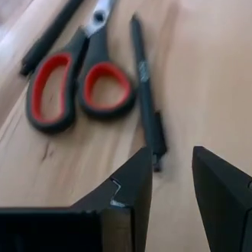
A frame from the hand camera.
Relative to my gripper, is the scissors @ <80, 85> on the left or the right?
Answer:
Left
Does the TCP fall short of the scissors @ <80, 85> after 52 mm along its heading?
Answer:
Yes
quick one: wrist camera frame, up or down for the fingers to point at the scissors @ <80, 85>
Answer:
Up
